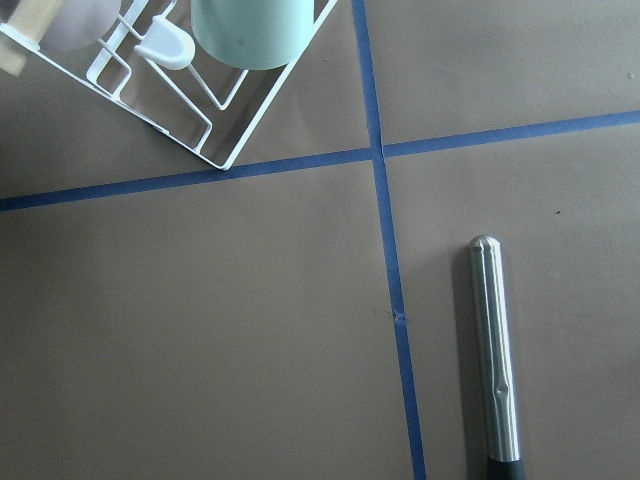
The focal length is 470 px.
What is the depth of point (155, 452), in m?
0.381
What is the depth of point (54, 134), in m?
0.376
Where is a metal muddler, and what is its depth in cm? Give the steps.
Position in the image: (498, 387)
Edges: (480, 359), (510, 357)
Apparent size = √((510 - 480)² + (359 - 357)²) = 30 px
Real size ≈ 2.2 cm
Distance from the camera = focal length · real size / apparent size = 470 · 2.2 / 30 = 34.5 cm
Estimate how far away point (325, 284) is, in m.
0.375
